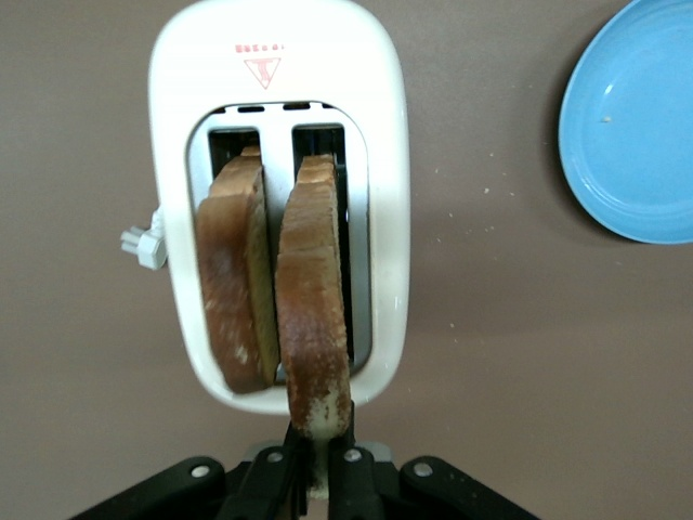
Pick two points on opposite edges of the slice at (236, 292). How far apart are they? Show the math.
Actual span ≈ 10.5 cm
Opposite edges: (225, 166), (246, 393)
Span in pixels = √((246 - 225)² + (393 - 166)²) = 228 px
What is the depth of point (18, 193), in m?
0.371
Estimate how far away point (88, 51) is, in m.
0.339
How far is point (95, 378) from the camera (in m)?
0.422
